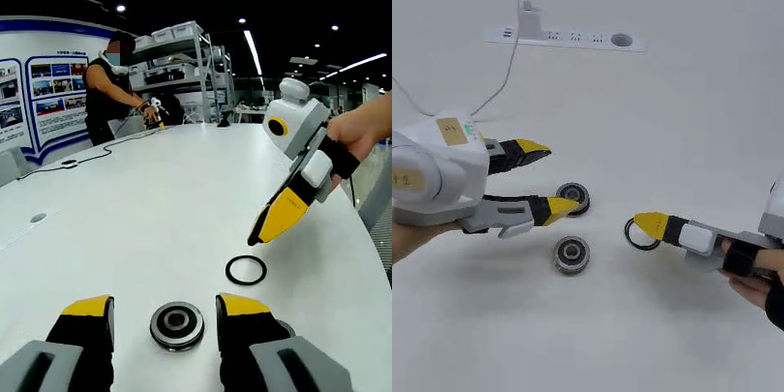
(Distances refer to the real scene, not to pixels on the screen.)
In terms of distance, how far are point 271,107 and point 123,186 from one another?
364 millimetres

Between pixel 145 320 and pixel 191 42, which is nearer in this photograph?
pixel 145 320

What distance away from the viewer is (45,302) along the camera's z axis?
157mm

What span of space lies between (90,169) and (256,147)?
598 mm

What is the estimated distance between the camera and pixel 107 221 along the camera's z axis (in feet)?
1.038

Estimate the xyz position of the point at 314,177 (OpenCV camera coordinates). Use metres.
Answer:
(0.106, -0.016, 0.159)

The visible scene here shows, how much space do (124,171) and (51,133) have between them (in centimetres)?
190.4

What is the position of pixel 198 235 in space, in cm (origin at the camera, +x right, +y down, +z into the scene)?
(0.5, 5.3, 27.3)

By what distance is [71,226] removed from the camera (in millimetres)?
302

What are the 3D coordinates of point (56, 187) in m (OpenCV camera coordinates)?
(-0.402, -0.029, 0.498)

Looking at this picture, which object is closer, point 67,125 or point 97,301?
point 97,301

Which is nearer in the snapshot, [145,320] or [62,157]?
[145,320]

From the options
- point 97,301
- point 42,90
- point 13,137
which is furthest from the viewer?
point 42,90

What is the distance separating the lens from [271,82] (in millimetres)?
5309

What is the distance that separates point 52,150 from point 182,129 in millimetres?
1538

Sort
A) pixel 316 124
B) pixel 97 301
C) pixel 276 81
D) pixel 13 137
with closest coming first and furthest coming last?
pixel 97 301 → pixel 316 124 → pixel 13 137 → pixel 276 81

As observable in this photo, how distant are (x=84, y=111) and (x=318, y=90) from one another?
6.407 m

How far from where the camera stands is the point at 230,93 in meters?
3.320

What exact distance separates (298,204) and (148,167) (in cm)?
48.4

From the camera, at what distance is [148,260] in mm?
231

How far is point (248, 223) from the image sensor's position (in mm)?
293

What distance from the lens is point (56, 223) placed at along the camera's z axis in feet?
1.033

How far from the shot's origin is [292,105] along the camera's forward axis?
0.662 ft
